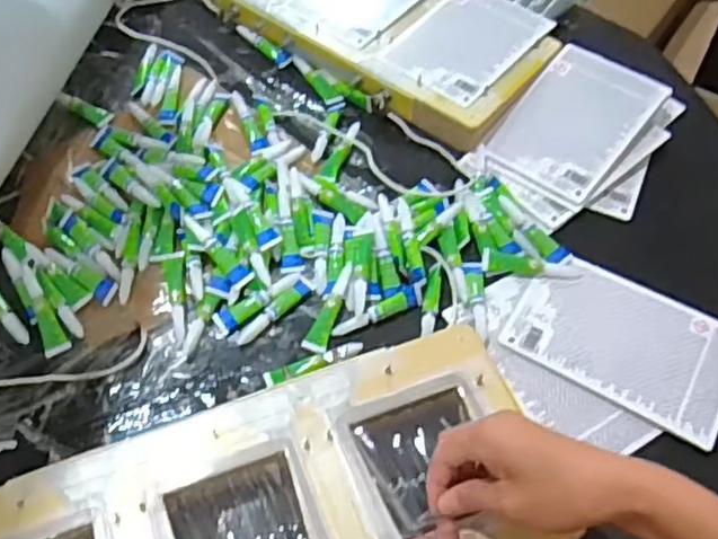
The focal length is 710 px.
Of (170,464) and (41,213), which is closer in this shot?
(170,464)

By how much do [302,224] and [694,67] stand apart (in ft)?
3.801

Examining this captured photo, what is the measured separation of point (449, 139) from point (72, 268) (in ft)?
1.232

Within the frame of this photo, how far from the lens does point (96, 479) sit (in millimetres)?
477

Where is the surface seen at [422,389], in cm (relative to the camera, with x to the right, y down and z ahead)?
(4.5, 8.7, 52.6)

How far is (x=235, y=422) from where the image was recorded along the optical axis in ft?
1.650

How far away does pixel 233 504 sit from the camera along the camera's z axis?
1.586 feet

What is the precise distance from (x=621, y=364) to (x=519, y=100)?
0.921 ft

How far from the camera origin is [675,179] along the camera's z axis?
2.260 feet

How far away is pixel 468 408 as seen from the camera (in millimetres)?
523

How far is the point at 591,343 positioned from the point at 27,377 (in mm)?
456

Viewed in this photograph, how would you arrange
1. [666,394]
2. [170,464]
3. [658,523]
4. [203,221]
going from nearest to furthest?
[658,523] → [170,464] → [666,394] → [203,221]

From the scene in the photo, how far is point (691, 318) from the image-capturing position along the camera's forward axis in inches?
23.67

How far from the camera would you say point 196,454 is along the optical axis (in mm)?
489

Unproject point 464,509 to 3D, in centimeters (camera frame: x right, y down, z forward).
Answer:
(6.6, 15.1, 45.9)

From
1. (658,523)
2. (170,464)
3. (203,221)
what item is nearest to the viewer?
(658,523)

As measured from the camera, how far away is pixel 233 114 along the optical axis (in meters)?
0.712

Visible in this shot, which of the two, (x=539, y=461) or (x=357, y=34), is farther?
(x=357, y=34)

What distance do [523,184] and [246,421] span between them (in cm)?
34.8

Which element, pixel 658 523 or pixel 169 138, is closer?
pixel 658 523

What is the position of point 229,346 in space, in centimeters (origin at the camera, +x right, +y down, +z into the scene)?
(-10.8, 6.3, 58.1)

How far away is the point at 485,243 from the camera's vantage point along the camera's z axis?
63.4 cm

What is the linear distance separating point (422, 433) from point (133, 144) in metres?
0.394
